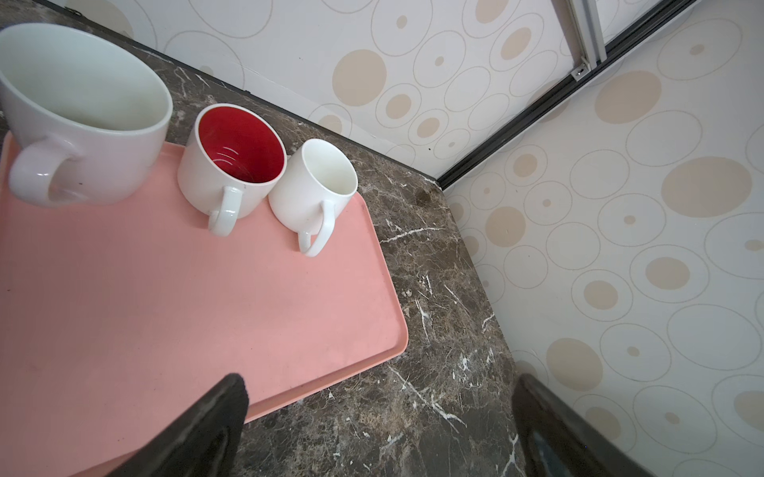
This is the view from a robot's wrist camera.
Question: If this image were rotated 180 degrees, on which side of the handle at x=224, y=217 would the white mug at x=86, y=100 be, left or right?
Answer: Right

Question: If this photo were placed immediately to the right of another photo, would the white mug be closer to the join than to this photo's outer edge?
Answer: Yes

Question: Reading the photo left to right like a line of English text, do you come to the handle after or before the photo's centre?
Answer: Before

